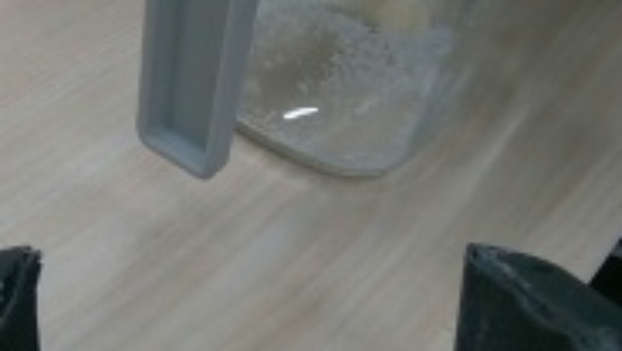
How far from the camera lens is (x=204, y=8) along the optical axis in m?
0.140

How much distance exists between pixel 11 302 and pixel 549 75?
205 millimetres

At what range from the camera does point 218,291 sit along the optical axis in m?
0.168

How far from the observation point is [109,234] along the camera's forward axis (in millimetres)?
173

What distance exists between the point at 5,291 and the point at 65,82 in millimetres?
137

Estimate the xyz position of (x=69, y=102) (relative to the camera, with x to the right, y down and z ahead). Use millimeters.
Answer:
(-68, -21, 202)

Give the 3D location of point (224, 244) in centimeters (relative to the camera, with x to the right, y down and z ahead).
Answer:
(-2.1, 1.7, 17.7)

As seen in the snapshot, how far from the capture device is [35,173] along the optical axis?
18.2cm

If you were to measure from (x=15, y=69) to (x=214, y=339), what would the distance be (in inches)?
4.18

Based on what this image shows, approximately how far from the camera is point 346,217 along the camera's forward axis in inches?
7.52

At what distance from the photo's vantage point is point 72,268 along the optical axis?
164 mm

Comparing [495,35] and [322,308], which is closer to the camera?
[322,308]

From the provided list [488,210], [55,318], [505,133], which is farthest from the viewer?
[505,133]

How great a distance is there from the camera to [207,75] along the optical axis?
14.7 cm

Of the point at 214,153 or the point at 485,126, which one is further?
the point at 485,126

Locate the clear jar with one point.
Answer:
[356, 59]

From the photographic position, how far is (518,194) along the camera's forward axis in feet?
0.684

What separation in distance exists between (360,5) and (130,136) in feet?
0.237
